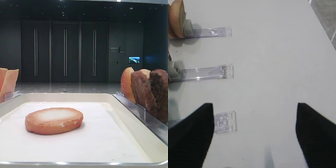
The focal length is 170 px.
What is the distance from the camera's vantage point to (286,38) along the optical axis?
0.478 metres

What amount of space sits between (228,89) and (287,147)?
170 mm

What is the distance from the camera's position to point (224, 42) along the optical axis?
46.6 cm

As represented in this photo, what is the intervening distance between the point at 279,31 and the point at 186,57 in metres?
0.269

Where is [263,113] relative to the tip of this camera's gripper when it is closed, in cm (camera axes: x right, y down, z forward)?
(2.1, 3.9, 22.4)

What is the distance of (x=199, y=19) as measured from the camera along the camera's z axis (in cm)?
52.4

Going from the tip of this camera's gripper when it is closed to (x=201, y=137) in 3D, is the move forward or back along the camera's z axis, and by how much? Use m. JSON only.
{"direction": "back", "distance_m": 0.024}

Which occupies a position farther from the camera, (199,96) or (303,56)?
(303,56)

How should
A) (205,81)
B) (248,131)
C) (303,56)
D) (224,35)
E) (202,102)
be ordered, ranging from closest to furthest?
(248,131), (202,102), (205,81), (303,56), (224,35)

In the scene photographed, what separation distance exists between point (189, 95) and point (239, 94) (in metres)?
0.108

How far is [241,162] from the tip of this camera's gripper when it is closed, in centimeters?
20.7

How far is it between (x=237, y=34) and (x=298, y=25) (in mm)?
187

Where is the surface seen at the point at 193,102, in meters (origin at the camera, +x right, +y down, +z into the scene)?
(-0.121, 0.039, 0.362)

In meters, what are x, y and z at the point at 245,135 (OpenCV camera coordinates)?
(-0.011, 0.096, 0.323)

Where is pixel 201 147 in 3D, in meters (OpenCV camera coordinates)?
(-0.029, 0.036, 0.100)

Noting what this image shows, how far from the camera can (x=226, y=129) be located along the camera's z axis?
12.95 inches

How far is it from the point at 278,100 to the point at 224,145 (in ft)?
0.453

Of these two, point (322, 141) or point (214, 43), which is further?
point (214, 43)

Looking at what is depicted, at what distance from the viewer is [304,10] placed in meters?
0.555

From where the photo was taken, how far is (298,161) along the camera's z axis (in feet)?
0.973

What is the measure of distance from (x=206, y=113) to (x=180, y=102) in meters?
0.285

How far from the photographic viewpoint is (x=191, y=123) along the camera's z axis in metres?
0.089

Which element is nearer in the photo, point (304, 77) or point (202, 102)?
point (202, 102)

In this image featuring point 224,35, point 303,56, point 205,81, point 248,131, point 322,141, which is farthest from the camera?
point 224,35

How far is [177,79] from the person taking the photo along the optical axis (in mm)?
396

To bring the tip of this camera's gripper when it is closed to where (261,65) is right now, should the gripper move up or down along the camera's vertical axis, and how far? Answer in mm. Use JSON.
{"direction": "up", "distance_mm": 68}

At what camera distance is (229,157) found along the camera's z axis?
11.83 inches
